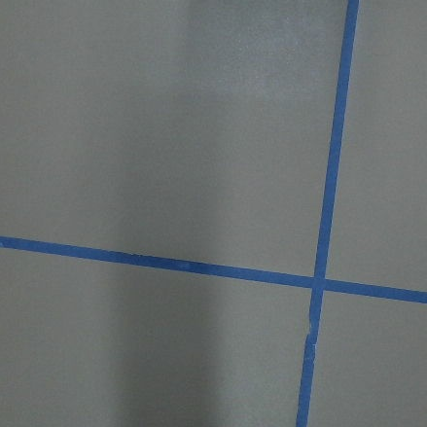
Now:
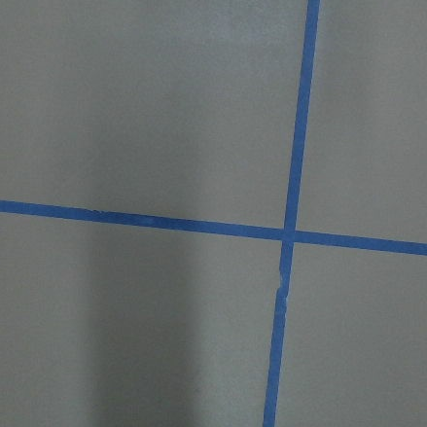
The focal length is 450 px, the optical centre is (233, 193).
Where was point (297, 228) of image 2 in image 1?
[326, 276]
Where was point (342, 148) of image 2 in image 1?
[371, 200]
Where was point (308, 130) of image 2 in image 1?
[339, 183]
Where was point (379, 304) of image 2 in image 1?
[406, 354]
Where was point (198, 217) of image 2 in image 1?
[232, 263]
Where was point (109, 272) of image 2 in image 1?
[145, 314]
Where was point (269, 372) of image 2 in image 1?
[297, 416]
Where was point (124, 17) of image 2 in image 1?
[167, 73]
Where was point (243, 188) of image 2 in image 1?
[275, 236]
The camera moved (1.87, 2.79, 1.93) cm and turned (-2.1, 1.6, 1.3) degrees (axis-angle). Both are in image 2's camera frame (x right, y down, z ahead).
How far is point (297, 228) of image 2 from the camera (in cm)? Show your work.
In image 1: (326, 276)
Lens distortion: small
Without the rotation = (326, 276) rotated by (2.1, -1.6, -1.3) degrees = (314, 257)
Parallax in y = 257 - 228 = 29 px
Pixels from centre = 257 - 193 = 64 px
Depth = (focal length × move down - pixels from centre × move ahead) / parallax = (450 × 2.79 - 64 × 1.93) / 29 = (1255.5 - 123.52) / 29 = 1131.98 / 29 = 39.0 cm
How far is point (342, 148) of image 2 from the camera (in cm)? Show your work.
In image 1: (371, 200)
Lens distortion: small
Without the rotation = (371, 200) rotated by (2.1, -1.6, -1.3) degrees = (357, 181)
Parallax in y = 181 - 148 = 33 px
Pixels from centre = 181 - 193 = -12 px
Depth = (focal length × move down - pixels from centre × move ahead) / parallax = (450 × 2.79 - (-12) × 1.93) / 33 = (1255.5 - (-23.16)) / 33 = 1278.66 / 33 = 38.7 cm
